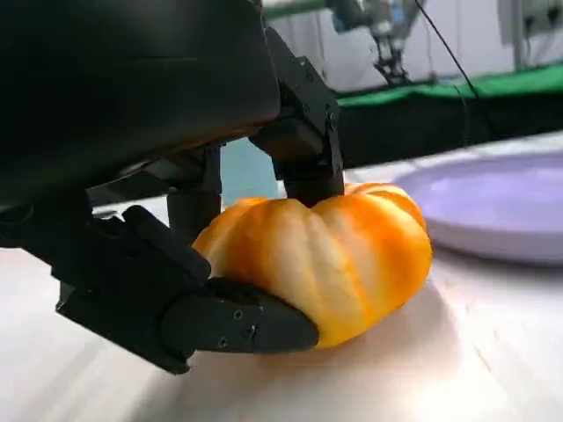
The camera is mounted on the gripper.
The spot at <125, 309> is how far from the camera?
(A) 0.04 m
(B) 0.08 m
(B)
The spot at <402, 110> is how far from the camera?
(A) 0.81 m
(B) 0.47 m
(A)
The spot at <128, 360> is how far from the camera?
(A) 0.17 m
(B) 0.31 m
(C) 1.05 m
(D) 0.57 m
(A)
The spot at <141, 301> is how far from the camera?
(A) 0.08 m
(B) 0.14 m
(A)
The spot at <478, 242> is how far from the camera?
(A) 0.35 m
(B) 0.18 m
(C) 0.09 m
(B)
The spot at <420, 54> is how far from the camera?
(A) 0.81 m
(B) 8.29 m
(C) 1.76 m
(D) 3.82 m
(C)
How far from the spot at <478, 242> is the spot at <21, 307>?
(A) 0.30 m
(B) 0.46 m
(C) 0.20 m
(A)
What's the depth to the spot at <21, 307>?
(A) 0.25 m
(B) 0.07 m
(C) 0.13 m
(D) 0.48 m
(A)
